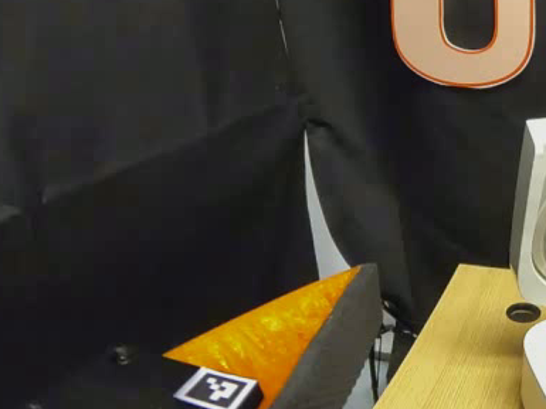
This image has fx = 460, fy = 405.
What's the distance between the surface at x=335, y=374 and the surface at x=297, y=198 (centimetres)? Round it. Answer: Estimated: 87cm.
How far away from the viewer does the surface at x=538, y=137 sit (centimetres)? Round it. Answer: That's 30cm.
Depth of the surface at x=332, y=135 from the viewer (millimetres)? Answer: Approximately 966mm.
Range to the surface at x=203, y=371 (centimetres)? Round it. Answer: Somewhere near 10cm.
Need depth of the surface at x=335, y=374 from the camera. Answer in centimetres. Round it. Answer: 12cm, roughly.
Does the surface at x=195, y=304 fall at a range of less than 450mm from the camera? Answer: no
